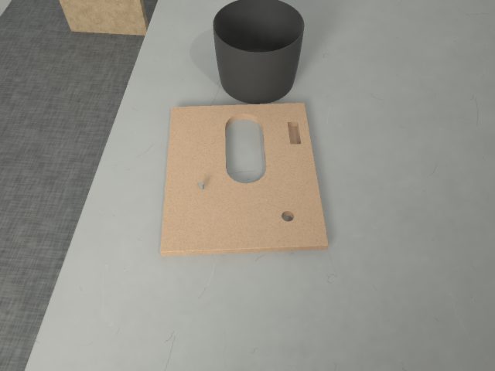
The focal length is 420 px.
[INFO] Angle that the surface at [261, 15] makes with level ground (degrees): 89
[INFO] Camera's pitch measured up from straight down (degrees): 35
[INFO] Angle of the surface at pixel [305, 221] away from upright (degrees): 90
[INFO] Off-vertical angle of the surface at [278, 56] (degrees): 0
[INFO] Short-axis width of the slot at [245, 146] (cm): 4
